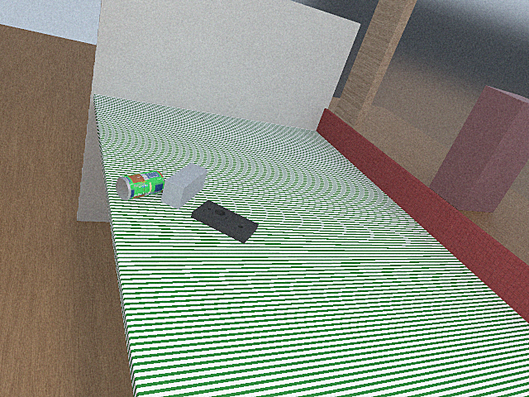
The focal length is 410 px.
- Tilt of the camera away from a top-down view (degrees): 63
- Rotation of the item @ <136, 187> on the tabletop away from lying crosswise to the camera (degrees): 50
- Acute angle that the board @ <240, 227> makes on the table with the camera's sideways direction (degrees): 22
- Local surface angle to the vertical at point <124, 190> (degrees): 1
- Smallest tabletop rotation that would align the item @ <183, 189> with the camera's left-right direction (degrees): 73
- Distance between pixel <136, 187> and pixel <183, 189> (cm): 12
